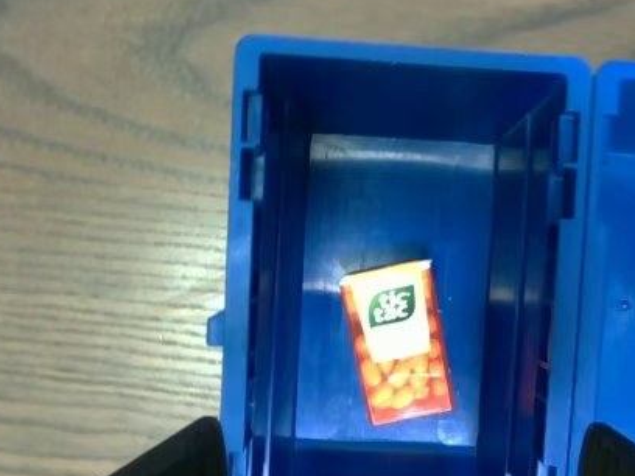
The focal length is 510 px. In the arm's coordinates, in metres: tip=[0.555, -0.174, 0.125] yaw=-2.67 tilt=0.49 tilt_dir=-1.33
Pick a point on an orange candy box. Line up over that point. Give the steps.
Orange candy box: at (402, 341)
Going straight down, the gripper lands at: (378, 360)
Error right in the image: about 0.009 m
Error up in the image: about 0.007 m
Image right, in the arm's axes = (cos(yaw), sin(yaw)) = (cos(-2.67), sin(-2.67)) = (-0.891, -0.454)
Image up, in the arm's axes = (-sin(yaw), cos(yaw)) = (0.454, -0.891)
Move = error right * image right + error up * image up = 0.009 * (-0.891, -0.454) + 0.007 * (0.454, -0.891) = (-0.005, -0.010) m
New position = tip + move = (0.555, -0.174) + (-0.005, -0.010) = (0.550, -0.184) m
Distance to move = sqrt((-0.005)^2 + (-0.010)^2) = 0.011 m
Lined up to begin with (within 0.02 m)? 0.011 < 0.02, so yes
